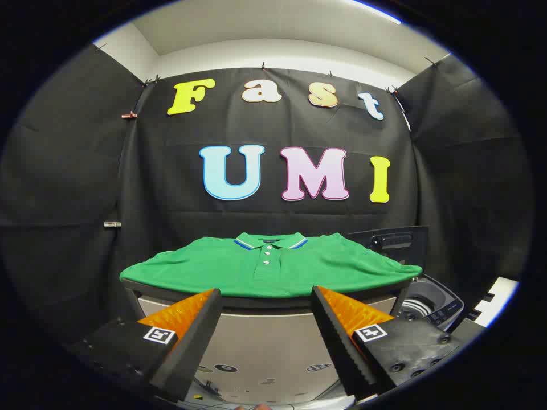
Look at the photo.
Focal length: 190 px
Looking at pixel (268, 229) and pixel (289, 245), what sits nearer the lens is pixel (289, 245).
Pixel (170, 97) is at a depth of 0.844m.
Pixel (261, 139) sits 0.943m from the camera.
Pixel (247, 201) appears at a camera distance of 0.934m.
